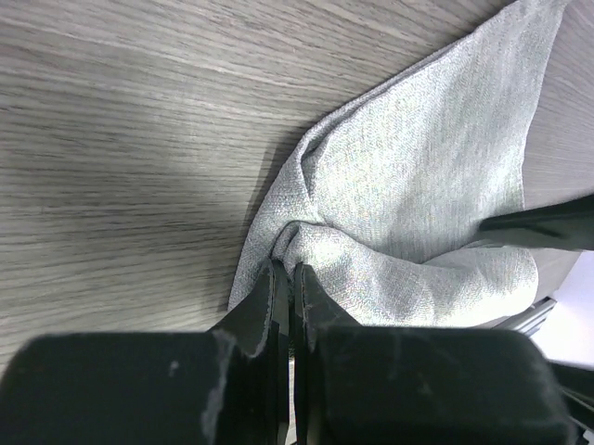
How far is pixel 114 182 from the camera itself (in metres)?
0.101

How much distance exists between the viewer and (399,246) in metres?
0.206

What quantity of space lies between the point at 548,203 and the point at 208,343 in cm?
43.5

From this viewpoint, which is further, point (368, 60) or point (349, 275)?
point (349, 275)

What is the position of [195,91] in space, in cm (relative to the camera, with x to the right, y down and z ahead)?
(-2.9, -3.8, 10.3)

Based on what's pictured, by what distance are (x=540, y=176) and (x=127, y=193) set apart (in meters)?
0.341

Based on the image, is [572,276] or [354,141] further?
[572,276]

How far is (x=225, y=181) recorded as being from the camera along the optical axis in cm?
12.3

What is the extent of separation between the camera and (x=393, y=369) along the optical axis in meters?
0.032

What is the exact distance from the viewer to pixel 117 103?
93 mm

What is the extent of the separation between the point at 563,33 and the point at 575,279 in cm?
62.7

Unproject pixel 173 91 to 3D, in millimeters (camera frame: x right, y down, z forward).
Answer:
(-34, -37, 100)

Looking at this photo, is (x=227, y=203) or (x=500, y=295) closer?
(x=227, y=203)

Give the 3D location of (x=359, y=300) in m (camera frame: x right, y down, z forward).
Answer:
(0.027, 0.033, 0.159)

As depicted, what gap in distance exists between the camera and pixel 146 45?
91mm

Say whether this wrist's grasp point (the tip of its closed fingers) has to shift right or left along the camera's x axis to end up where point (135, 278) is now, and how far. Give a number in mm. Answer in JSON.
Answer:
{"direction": "left", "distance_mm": 50}

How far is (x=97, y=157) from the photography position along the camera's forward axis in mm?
96

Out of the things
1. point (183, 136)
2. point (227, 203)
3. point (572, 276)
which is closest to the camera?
point (183, 136)

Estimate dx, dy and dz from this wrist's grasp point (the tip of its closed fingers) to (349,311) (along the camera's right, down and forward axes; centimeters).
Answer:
(2.5, 1.9, 0.6)

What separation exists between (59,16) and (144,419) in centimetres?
8.8

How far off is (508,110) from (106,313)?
23.0cm

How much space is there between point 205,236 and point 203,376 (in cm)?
10.1

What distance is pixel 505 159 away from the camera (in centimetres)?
23.3

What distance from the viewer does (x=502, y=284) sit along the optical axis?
23.3 centimetres

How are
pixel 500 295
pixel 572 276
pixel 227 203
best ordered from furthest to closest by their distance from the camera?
pixel 572 276 > pixel 500 295 > pixel 227 203

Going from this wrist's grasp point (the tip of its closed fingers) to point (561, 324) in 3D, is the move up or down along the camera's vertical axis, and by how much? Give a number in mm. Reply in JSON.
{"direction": "down", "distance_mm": 180}

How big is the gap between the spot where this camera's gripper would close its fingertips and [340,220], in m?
0.034
